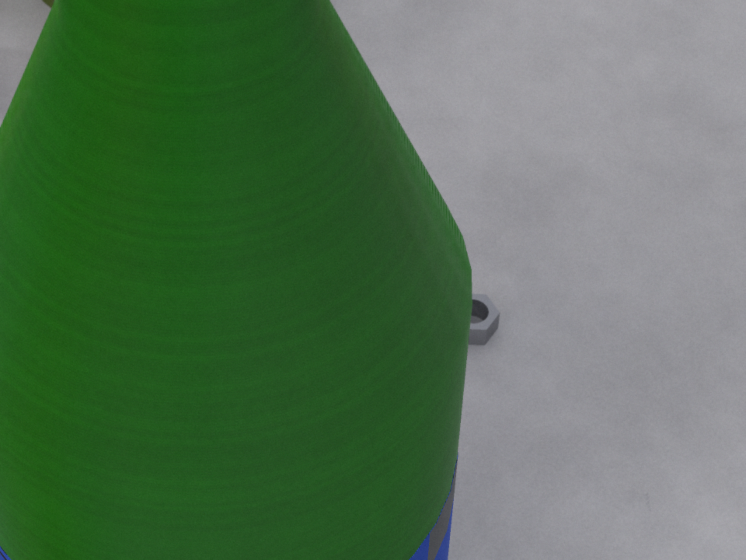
Question: What is the depth value of the spot at x=484, y=309? Roughly is fine.
Answer: About 50 centimeters.

Question: How long would a straight line from the spot at x=744, y=86 to the spot at x=484, y=309 be? Roughly is fine.
Answer: About 13 centimeters.

Question: What's the spatial distance between the spot at x=463, y=529 and the spot at x=604, y=201? Roughly is fine.
Answer: About 12 centimeters.

Question: What's nearer the camera in this picture, the spot at x=287, y=57 or the spot at x=463, y=529?
Answer: The spot at x=287, y=57.

Question: How far back from the lens is the spot at x=744, y=86? Roughly is fine.
Answer: About 57 centimeters.

Question: What's the spatial distance between the spot at x=287, y=57 and the spot at x=40, y=487? Roughly is fine.
Answer: About 7 centimeters.

Question: How far off is the spot at x=604, y=201 from whoever took this picture? Roughly is fine.
Answer: About 54 centimeters.

Question: Tell which is farther away: the spot at x=458, y=540 or the spot at x=40, y=487.
Answer: The spot at x=458, y=540.

